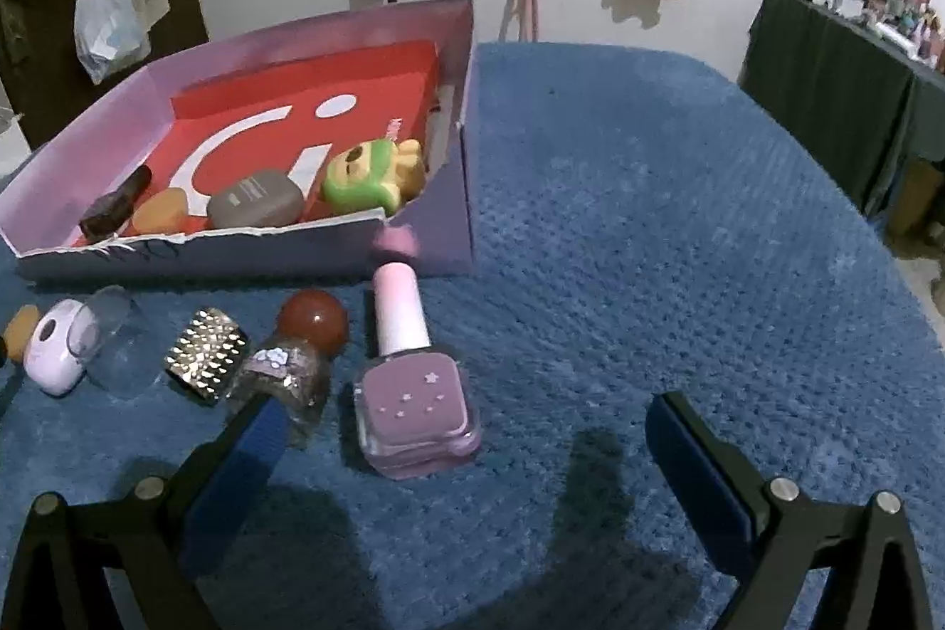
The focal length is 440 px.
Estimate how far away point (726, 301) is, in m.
0.158
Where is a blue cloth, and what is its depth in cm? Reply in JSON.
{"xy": [663, 241], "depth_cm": 18.5}
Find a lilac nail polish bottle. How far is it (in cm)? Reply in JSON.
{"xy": [418, 424], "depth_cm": 11.6}
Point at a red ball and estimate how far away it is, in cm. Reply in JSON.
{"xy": [312, 315], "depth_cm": 14.1}
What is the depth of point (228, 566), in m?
0.099
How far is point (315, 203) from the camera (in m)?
0.220
